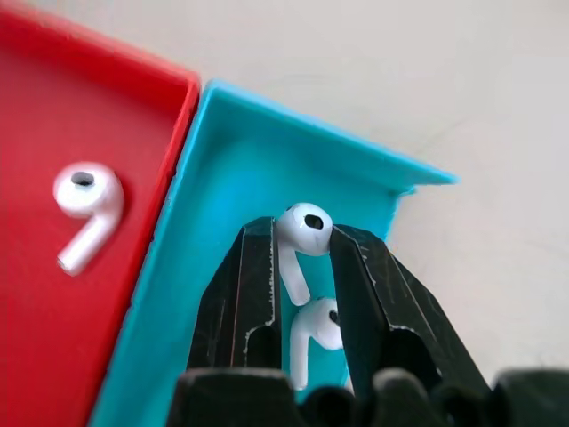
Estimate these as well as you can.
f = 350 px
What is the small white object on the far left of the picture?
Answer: A wireless earbud
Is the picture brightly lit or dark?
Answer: Brightly lit
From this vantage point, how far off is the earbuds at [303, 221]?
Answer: 9.8 centimeters
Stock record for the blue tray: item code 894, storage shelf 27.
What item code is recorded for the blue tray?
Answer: The item code recorded for the blue tray is 894.
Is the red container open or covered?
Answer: The red container is open, with no lid over it.
